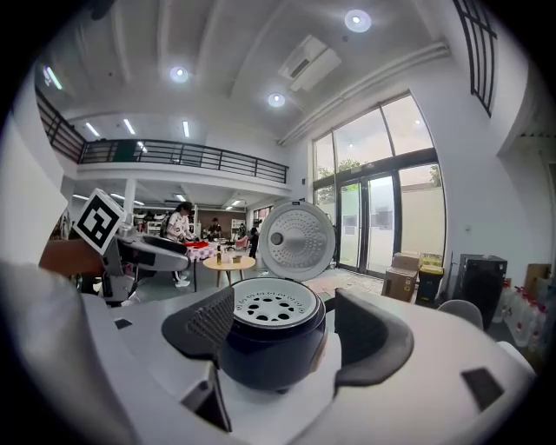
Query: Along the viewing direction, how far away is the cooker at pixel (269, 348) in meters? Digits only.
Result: 0.18
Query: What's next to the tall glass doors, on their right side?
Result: A stack of cardboard boxes is next to the glass doors.
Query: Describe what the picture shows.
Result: A wide-angle view of a gripper's two dark fingers on either side of a dark blue pot-like appliance with its lid open, in a bright, high-ceilinged workspace with people and tables in the background.
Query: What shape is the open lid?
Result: The open lid is round, like a disc.
